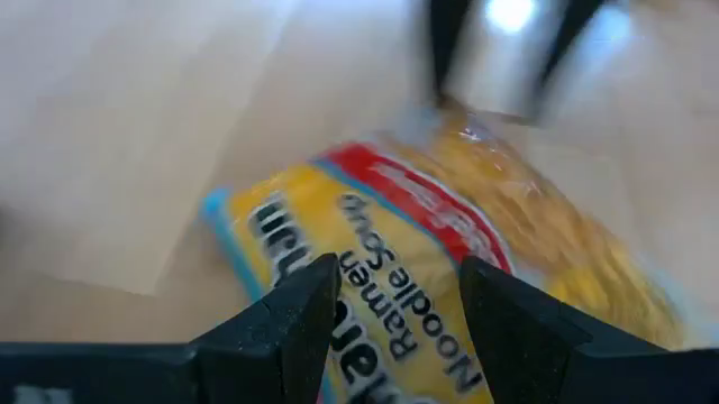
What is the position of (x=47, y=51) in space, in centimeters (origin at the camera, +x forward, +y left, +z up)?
(16.8, 14.7, 7.2)

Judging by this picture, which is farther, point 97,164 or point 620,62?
point 620,62

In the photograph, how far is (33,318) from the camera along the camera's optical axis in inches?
4.56

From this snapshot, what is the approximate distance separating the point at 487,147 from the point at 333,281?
0.083 m

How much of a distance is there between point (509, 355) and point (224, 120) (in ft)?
0.458

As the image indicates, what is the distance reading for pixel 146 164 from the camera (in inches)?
5.68

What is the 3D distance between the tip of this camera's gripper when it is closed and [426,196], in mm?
28

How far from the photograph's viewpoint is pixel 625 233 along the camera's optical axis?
0.146 metres

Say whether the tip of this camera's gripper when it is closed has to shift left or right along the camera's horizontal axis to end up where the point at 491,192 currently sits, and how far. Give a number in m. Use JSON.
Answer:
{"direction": "right", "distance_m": 0.035}

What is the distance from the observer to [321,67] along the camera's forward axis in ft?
0.575

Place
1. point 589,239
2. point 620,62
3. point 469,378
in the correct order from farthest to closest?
1. point 620,62
2. point 589,239
3. point 469,378

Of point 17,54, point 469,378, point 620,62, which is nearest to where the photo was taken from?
point 469,378

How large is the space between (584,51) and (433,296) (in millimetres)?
174

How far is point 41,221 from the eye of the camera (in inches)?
5.14

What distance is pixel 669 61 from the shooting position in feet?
0.647

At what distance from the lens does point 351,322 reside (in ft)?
0.345

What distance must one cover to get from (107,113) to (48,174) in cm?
3.3

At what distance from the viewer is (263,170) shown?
0.483ft

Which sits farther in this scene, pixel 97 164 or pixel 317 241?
pixel 97 164

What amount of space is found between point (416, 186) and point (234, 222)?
0.063 meters

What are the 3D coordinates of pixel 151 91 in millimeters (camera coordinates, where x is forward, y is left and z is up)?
(161, 95, 51)

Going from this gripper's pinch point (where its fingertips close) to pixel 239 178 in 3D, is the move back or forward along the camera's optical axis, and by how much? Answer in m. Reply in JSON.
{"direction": "forward", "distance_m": 0.035}

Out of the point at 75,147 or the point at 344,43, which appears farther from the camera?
the point at 344,43

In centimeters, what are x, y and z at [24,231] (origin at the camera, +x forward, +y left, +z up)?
(12.8, 12.1, -0.9)

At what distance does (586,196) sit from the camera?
0.152 meters

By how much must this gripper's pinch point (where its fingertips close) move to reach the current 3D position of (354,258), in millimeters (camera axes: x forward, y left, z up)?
(3, 13, 3)

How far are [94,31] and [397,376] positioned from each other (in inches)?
8.15
